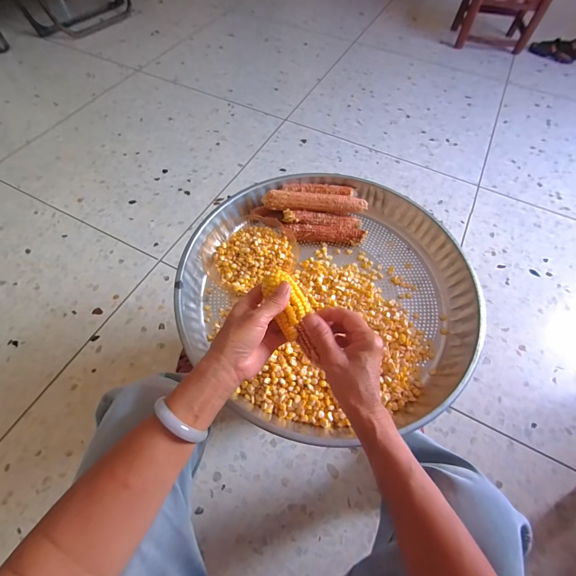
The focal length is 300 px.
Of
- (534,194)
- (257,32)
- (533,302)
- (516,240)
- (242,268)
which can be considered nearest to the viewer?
(242,268)

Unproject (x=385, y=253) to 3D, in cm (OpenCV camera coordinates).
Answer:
(19.8, -7.0, 60.5)

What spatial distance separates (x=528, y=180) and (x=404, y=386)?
4.280ft

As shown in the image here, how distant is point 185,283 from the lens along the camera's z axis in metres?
0.50

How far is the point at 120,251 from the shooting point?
1.02 m

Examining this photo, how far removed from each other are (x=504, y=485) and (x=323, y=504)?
44.4cm

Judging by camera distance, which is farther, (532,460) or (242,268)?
(532,460)

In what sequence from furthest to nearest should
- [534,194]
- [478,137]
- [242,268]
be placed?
[478,137] > [534,194] > [242,268]

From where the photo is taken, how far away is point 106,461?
10.81 inches

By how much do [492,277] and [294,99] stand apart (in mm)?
1221

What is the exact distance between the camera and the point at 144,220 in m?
1.08

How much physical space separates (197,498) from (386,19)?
2.83 metres

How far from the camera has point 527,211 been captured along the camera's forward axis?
117.4 cm

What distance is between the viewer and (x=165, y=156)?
1.25 metres

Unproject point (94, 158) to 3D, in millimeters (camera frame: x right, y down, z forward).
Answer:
(-800, -535, 1233)

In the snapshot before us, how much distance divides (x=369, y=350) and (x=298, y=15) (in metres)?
2.49

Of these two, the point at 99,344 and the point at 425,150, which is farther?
the point at 425,150

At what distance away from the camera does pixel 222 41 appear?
5.651 feet

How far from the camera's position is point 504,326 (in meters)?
0.93

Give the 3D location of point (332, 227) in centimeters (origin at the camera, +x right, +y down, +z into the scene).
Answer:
(8.9, -12.1, 59.5)

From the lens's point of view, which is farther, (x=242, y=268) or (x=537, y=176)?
(x=537, y=176)

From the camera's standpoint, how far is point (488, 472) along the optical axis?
0.73m

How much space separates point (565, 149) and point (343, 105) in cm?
106.2
